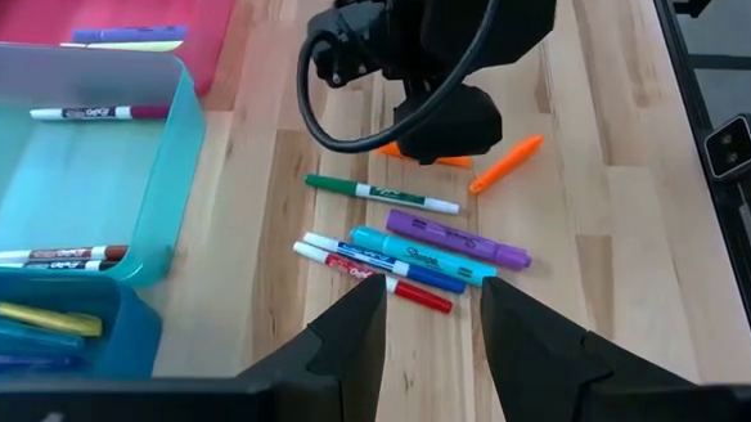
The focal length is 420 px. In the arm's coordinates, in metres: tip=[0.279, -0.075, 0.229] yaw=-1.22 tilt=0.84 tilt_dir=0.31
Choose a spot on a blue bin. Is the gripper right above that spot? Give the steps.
Blue bin: pixel (118, 354)
Where the gripper would land: (402, 392)
Gap right in the picture ≈ -0.180 m
Gap up in the picture ≈ 0.014 m
Picture right, in the arm's axes = (cos(yaw), sin(yaw)) = (cos(-1.22), sin(-1.22)) = (0.344, -0.939)
Picture up, in the arm's axes = (-sin(yaw), cos(yaw)) = (0.939, 0.344)
Move = gap right * picture right + gap up * picture up = -0.180 * (0.344, -0.939) + 0.014 * (0.939, 0.344) = (-0.049, 0.174) m
New position = tip + move = (0.279, -0.075) + (-0.049, 0.174) = (0.230, 0.099) m
Length of the move = sqrt((-0.049)^2 + 0.174^2) = 0.181 m
Lined up (within 0.02 m)? 0.181 >= 0.02, so no
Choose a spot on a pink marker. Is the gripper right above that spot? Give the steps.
Pink marker: pixel (124, 112)
Where the gripper would land: (402, 392)
Gap right in the picture ≈ -0.257 m
Gap up in the picture ≈ 0.232 m
Picture right, in the arm's axes = (cos(yaw), sin(yaw)) = (cos(-1.22), sin(-1.22)) = (0.344, -0.939)
Picture up, in the arm's axes = (-sin(yaw), cos(yaw)) = (0.939, 0.344)
Move = gap right * picture right + gap up * picture up = -0.257 * (0.344, -0.939) + 0.232 * (0.939, 0.344) = (0.129, 0.321) m
New position = tip + move = (0.279, -0.075) + (0.129, 0.321) = (0.408, 0.246) m
Length of the move = sqrt(0.129^2 + 0.321^2) = 0.346 m
Lined up (within 0.02 m)? 0.346 >= 0.02, so no
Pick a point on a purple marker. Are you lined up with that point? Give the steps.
Purple marker: pixel (423, 229)
Where the gripper would land: (402, 392)
Gap right in the picture ≈ 0.016 m
Gap up in the picture ≈ 0.122 m
Picture right, in the arm's axes = (cos(yaw), sin(yaw)) = (cos(-1.22), sin(-1.22)) = (0.344, -0.939)
Picture up, in the arm's axes = (-sin(yaw), cos(yaw)) = (0.939, 0.344)
Move = gap right * picture right + gap up * picture up = 0.016 * (0.344, -0.939) + 0.122 * (0.939, 0.344) = (0.120, 0.027) m
New position = tip + move = (0.279, -0.075) + (0.120, 0.027) = (0.399, -0.048) m
Length of the move = sqrt(0.120^2 + 0.027^2) = 0.123 m
Lined up (within 0.02 m)? 0.123 >= 0.02, so no
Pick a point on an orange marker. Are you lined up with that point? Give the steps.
Orange marker: pixel (526, 148)
Where the gripper would land: (402, 392)
Gap right in the picture ≈ 0.112 m
Gap up in the picture ≈ 0.206 m
Picture right, in the arm's axes = (cos(yaw), sin(yaw)) = (cos(-1.22), sin(-1.22)) = (0.344, -0.939)
Picture up, in the arm's axes = (-sin(yaw), cos(yaw)) = (0.939, 0.344)
Move = gap right * picture right + gap up * picture up = 0.112 * (0.344, -0.939) + 0.206 * (0.939, 0.344) = (0.232, -0.034) m
New position = tip + move = (0.279, -0.075) + (0.232, -0.034) = (0.511, -0.109) m
Length of the move = sqrt(0.232^2 + (-0.034)^2) = 0.234 m
Lined up (within 0.02 m)? 0.234 >= 0.02, so no
